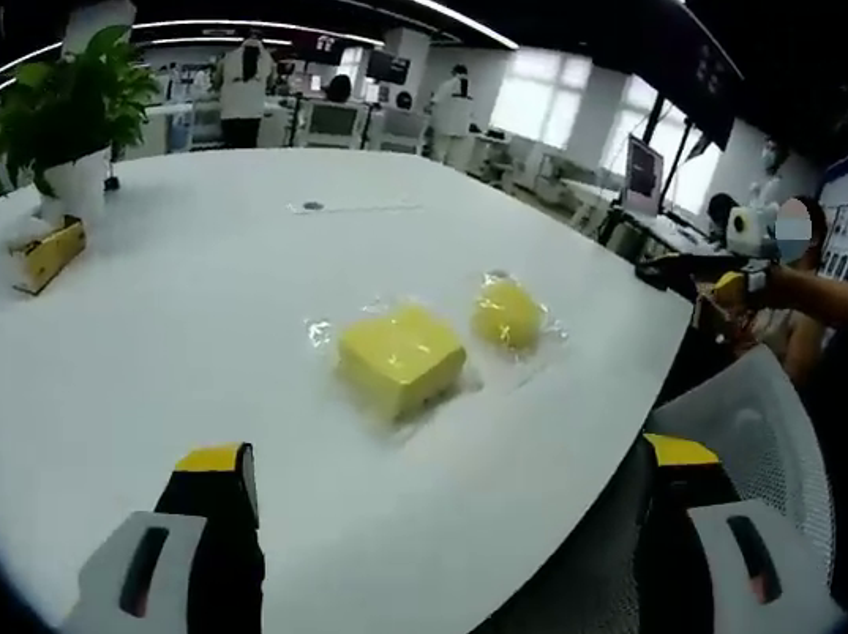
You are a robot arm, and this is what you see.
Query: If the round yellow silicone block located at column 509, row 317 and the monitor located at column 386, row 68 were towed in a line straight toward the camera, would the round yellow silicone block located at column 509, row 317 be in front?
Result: yes
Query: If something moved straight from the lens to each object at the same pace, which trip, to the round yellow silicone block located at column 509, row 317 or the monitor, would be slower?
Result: the monitor
